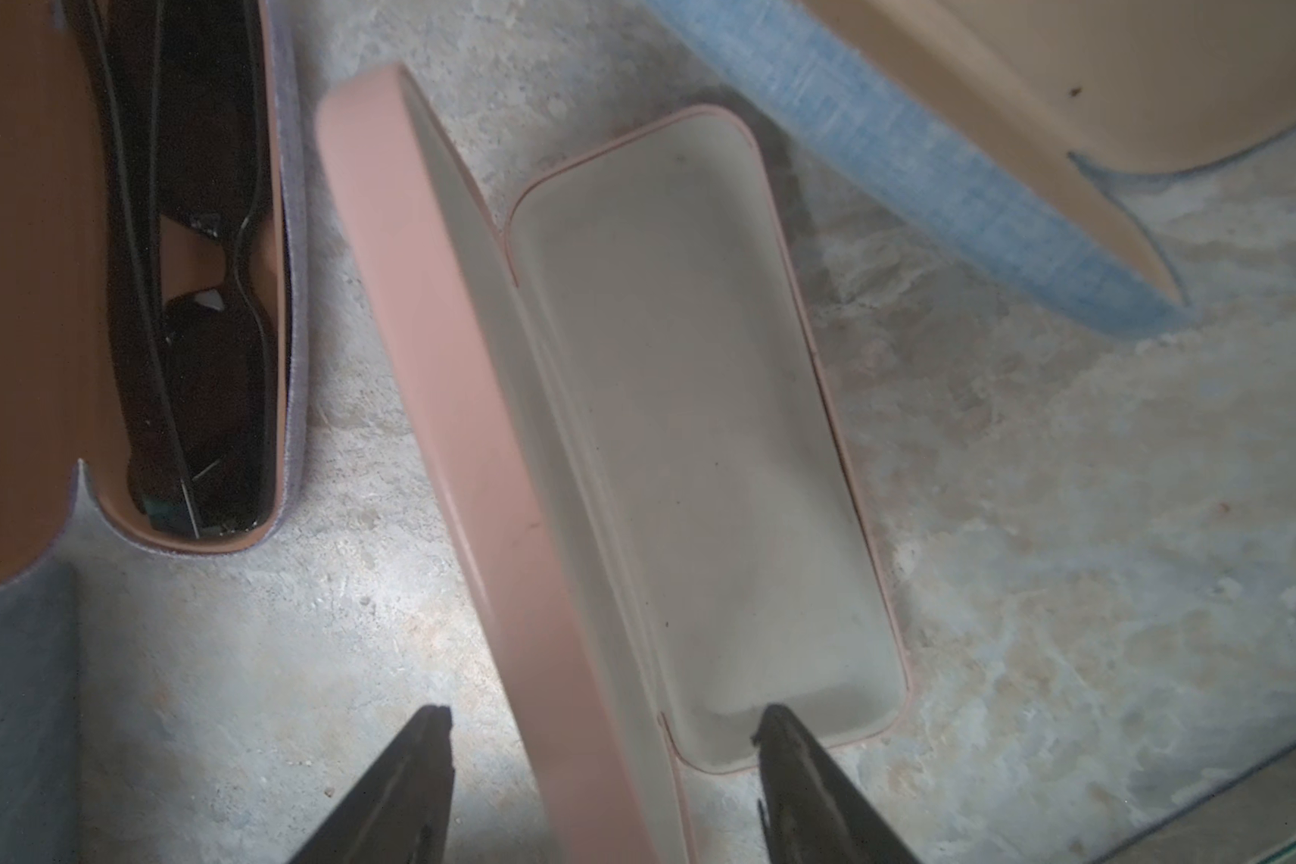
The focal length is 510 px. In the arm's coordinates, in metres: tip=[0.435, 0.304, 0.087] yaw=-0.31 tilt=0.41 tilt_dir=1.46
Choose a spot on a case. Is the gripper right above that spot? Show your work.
Case: at (603, 357)
Spot straight below the gripper: (605, 719)
Gap right in the picture: about -0.007 m
Gap up in the picture: about 0.067 m
Picture right, in the arm's axes = (cos(yaw), sin(yaw)) = (cos(-0.31), sin(-0.31)) = (0.952, -0.305)
Picture up, in the arm's axes = (-sin(yaw), cos(yaw)) = (0.305, 0.952)
Move = gap right * picture right + gap up * picture up = -0.007 * (0.952, -0.305) + 0.067 * (0.305, 0.952) = (0.014, 0.066) m
New position = tip + move = (0.435, 0.304) + (0.014, 0.066) = (0.449, 0.370) m
Length of the move = sqrt(0.014^2 + 0.066^2) = 0.067 m
Lined up (within 0.02 m)? 0.067 >= 0.02, so no
